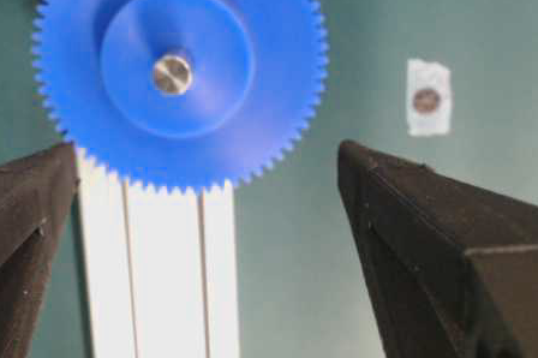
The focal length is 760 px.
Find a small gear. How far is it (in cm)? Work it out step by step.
Location: (180, 47)
Edges: (37, 77), (323, 26)
Span in pixels = sqrt((323 - 37)^2 + (77 - 26)^2) = 291 px
True span: about 9.9 cm
Distance from the camera = focal length * true span / span in pixels = 760 * 9.9 / 291 = 25.9 cm
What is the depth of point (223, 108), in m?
0.257
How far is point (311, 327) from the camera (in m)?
0.347
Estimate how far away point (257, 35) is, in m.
0.253
